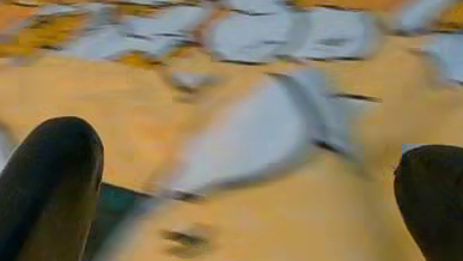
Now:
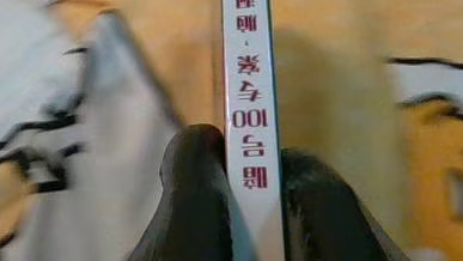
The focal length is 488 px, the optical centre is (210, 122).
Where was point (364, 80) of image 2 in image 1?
out of view
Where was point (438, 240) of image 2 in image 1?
out of view
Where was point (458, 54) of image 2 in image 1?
out of view
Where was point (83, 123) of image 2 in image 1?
out of view
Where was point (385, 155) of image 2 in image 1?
out of view
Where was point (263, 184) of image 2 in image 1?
out of view
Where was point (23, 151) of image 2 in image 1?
out of view
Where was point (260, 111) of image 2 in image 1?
moved
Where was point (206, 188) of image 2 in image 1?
on the gripper
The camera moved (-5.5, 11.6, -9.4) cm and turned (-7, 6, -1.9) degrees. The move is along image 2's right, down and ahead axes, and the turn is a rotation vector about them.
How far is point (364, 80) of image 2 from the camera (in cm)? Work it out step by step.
In image 1: out of view, so can't triangulate
Estimated depth ~ 25.5 cm
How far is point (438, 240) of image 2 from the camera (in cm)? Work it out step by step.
In image 1: out of view, so can't triangulate
Estimated depth ~ 25.5 cm
